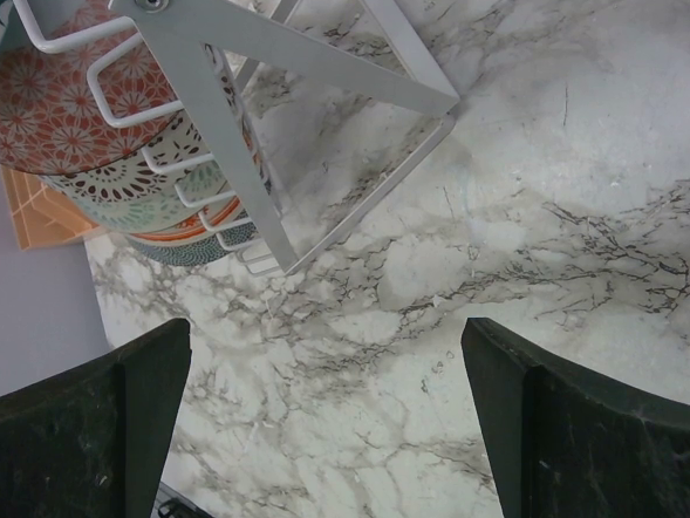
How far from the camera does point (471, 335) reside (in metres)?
0.14

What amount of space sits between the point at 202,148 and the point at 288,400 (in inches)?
11.59

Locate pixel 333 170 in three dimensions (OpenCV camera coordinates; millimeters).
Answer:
(-9, -66, 349)

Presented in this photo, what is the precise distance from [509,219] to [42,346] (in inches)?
32.64

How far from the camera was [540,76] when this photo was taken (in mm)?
234

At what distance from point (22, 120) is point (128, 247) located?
539mm

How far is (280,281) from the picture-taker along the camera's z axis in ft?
1.38

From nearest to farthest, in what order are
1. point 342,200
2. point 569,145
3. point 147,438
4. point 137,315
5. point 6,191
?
point 147,438
point 569,145
point 342,200
point 137,315
point 6,191

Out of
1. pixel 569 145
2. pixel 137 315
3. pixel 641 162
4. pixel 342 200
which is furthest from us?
pixel 137 315

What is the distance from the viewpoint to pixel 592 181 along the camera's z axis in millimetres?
225

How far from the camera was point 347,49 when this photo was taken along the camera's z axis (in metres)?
0.32

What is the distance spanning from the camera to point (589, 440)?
0.244ft

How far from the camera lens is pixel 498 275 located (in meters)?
0.27

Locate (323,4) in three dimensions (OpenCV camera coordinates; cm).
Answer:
(-1.5, -17.9, 32.6)

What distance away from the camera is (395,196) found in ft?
1.02

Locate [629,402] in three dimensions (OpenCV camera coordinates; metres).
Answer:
(0.048, 0.024, 0.077)

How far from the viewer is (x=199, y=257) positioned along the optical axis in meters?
0.32

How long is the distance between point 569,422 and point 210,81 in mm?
137

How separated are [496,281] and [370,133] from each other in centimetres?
13.1

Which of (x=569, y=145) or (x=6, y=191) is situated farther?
(x=6, y=191)

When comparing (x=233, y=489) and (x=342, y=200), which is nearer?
(x=342, y=200)

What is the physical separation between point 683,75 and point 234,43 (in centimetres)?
18.5

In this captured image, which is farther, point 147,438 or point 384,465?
point 384,465
